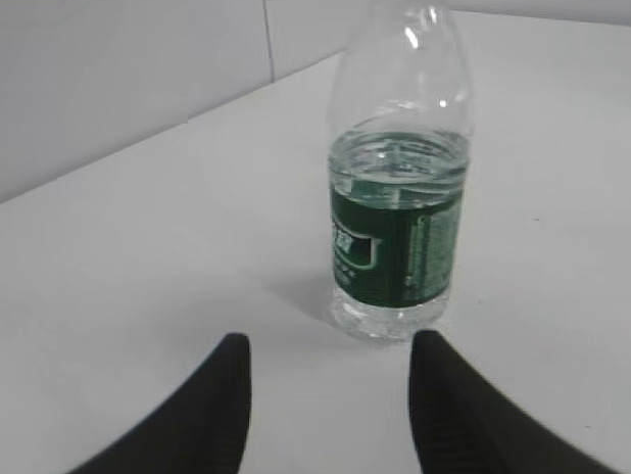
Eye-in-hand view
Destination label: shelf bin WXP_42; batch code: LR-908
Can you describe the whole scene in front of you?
A clear plastic bottle with a dark green label stands upright on a plain white surface, partly filled with clear liquid. Two dark, blurry gripper fingers reach in from the bottom edge of the view. The background is pale and mostly empty.
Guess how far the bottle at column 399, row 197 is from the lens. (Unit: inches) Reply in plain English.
Around 7.9 inches.
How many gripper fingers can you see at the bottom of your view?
Two
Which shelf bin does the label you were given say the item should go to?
WXP_42
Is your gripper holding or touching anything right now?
No, my gripper is open and isn't holding anything.
